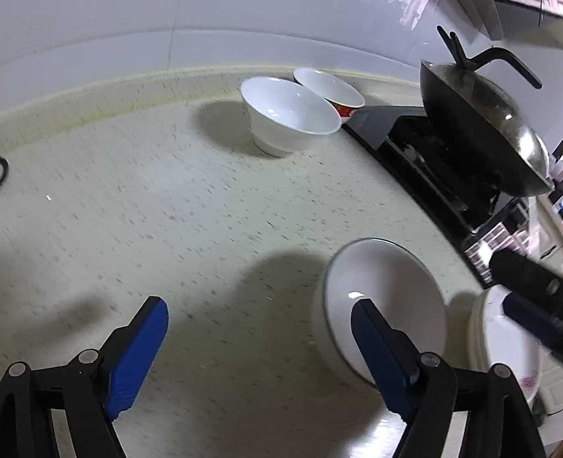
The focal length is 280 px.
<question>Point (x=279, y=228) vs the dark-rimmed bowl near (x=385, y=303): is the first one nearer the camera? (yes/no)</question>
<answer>no</answer>
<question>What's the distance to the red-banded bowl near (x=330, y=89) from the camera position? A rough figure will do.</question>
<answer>40 cm</answer>
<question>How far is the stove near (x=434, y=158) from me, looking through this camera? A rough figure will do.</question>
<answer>38 cm</answer>
